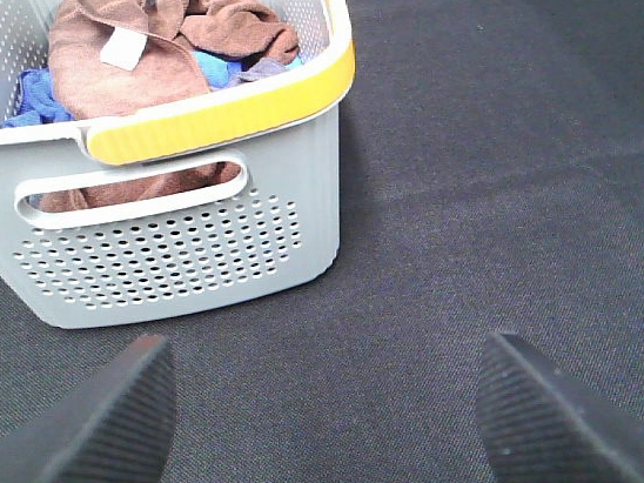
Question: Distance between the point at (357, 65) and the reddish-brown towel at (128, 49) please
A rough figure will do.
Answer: I'd say 246 mm.

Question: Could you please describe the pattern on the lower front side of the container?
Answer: Rows of small oval holes

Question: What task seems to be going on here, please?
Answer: Handling laundry or towels

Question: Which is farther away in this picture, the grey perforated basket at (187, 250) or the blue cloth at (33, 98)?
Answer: That's the blue cloth.

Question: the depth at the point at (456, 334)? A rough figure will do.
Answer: The depth is 407 mm.

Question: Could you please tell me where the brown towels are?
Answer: The brown towels are in the grey basket.

